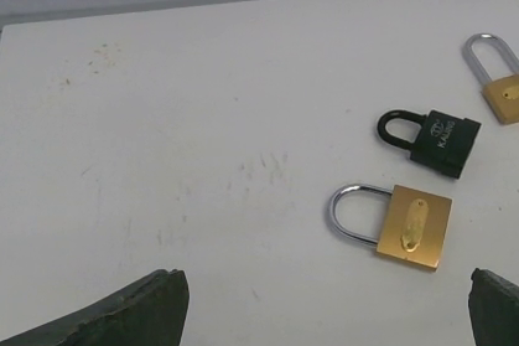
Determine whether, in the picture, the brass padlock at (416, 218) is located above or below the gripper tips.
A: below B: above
B
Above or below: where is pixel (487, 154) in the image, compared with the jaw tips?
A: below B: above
B
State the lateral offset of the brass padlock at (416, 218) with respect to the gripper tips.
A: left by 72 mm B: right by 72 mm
B
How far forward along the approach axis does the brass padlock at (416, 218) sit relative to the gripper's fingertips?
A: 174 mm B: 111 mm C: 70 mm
A
